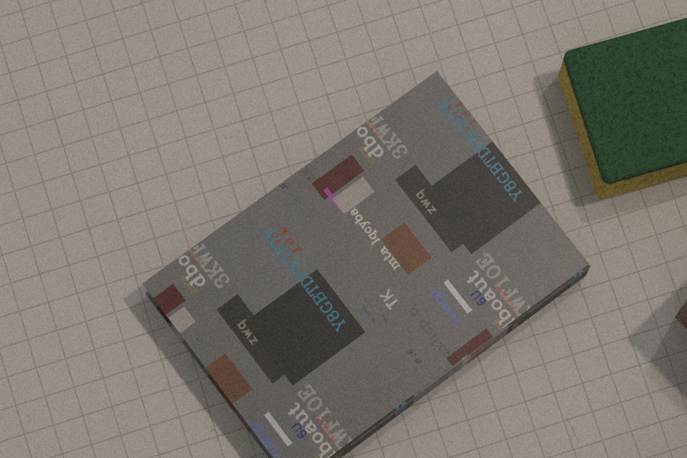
How far is the spot at (549, 194) from where the picture was taken? I need it in meters. Round it. Use a full sentence.
From the viewpoint of this photo, the spot at (549, 194) is 1.3 m away.
What is the true 3D distance from the spot at (612, 47) to the spot at (239, 301)? I need it in meters. Round it. Use a full sentence.
The spot at (612, 47) and the spot at (239, 301) are 0.2 m apart.
The spot at (577, 147) — depth? I need it in meters. Round it. Use a full sentence.
Along the camera's viewing axis, the spot at (577, 147) is 1.3 m out.
Find the depth of the spot at (657, 164). I need it in meters. Round it. Use a full sentence.
From the viewpoint of this photo, the spot at (657, 164) is 1.3 m away.
camera to the spot at (612, 47) distance pls
I need it in meters. Round it. Use a full sentence.
The estimated depth of the spot at (612, 47) from the camera is 1.3 m.
Determine whether the spot at (151, 310) is positioned at a distance of less than 2 m from the camera. Return a boolean.
true
How far from the camera would you say the spot at (323, 301) is? I need it in meters. Round it. Use a full sentence.
The distance from the camera to the spot at (323, 301) comes out to 1.3 m.
